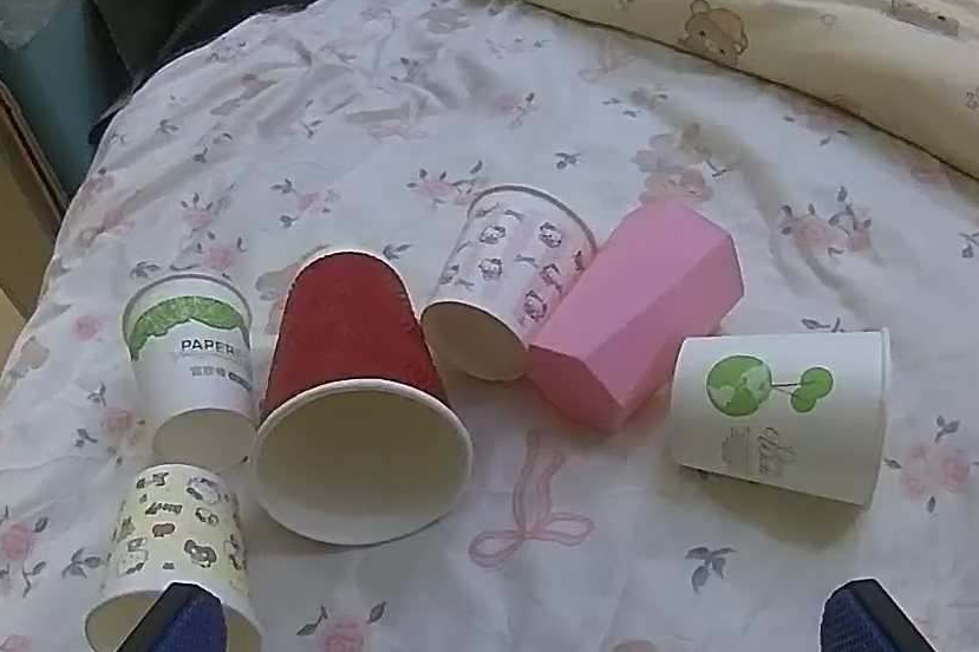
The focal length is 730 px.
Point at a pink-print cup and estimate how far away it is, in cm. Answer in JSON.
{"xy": [522, 254], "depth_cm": 31.4}
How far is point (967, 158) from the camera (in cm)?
35.2
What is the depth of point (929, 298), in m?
0.319
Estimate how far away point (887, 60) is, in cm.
37.5
